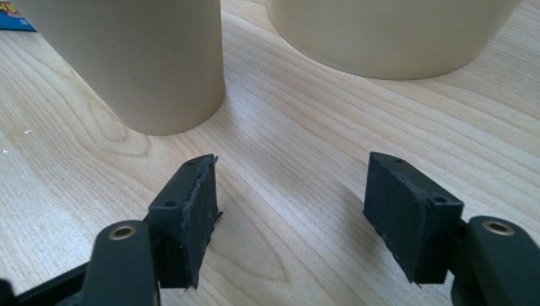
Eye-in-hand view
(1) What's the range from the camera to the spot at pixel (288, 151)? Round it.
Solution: It's roughly 0.12 meters from the lens.
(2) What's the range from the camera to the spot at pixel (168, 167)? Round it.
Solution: It's roughly 0.12 meters from the lens.
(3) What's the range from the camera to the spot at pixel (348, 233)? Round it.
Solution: It's roughly 0.10 meters from the lens.
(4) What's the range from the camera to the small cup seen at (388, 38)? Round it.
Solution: It's roughly 0.12 meters from the lens.
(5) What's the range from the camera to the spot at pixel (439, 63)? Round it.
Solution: It's roughly 0.14 meters from the lens.
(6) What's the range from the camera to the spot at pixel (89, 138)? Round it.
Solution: It's roughly 0.12 meters from the lens.
